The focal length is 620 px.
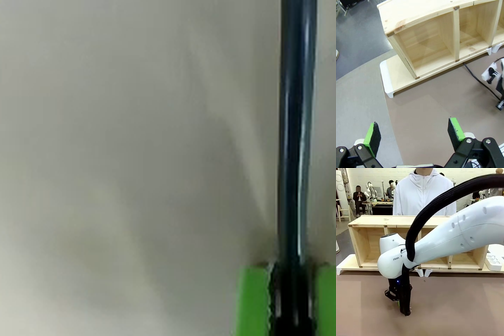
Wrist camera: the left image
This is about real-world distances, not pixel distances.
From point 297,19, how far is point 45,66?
5.6 centimetres

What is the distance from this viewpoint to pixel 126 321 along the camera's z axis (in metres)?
0.174

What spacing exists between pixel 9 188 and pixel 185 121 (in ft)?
0.163

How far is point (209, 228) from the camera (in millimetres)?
153

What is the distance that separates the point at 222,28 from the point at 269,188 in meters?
0.041

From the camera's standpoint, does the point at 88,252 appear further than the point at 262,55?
Yes

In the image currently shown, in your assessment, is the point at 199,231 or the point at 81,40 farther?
the point at 199,231

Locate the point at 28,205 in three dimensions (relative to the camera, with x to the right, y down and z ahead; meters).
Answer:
(-0.036, 0.010, 0.157)

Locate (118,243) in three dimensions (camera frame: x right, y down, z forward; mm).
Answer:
(-13, 19, 160)

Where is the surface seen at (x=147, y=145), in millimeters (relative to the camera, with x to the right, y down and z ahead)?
(-5, -5, 143)

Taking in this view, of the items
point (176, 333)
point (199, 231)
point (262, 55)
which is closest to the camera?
point (262, 55)

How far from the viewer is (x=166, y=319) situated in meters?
0.172

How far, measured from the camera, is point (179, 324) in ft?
0.566

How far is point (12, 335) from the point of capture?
18.5 centimetres

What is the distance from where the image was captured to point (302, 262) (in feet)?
0.472

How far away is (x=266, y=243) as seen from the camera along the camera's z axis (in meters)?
0.154

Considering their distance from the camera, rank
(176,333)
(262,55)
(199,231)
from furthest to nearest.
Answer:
(176,333)
(199,231)
(262,55)

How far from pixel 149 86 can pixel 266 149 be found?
0.030 m

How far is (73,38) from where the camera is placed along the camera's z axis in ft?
0.433

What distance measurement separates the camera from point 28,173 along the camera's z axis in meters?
0.152

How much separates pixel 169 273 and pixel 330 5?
0.081 meters

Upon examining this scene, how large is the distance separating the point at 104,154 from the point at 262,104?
0.039 metres

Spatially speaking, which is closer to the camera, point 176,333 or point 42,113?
point 42,113
